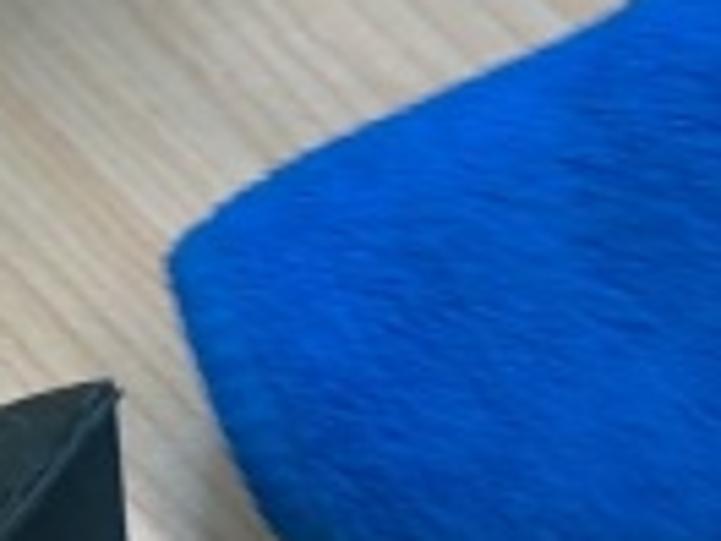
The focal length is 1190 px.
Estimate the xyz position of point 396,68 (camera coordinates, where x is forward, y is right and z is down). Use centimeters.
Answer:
(18.1, 0.6, -3.0)

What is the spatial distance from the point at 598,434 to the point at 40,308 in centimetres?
7.7

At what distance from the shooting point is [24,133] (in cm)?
17.4

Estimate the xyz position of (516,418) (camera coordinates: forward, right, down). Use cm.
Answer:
(11.4, 1.5, 1.4)

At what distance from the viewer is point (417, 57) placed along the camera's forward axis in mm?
183

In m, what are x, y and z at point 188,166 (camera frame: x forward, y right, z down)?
(0.169, -0.024, -0.014)

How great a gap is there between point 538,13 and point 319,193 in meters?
0.081

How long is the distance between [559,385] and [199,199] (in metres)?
0.069

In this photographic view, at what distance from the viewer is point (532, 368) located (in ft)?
0.376

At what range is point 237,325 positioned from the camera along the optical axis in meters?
0.118

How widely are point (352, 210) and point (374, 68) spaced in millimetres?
65

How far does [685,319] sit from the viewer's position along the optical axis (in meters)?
0.115

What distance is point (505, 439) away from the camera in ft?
0.371

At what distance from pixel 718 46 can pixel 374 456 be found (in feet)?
0.172

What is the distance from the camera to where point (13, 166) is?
6.68 inches

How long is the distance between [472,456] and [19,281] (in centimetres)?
7.2

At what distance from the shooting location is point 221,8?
0.624 ft

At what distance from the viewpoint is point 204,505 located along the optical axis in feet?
0.447
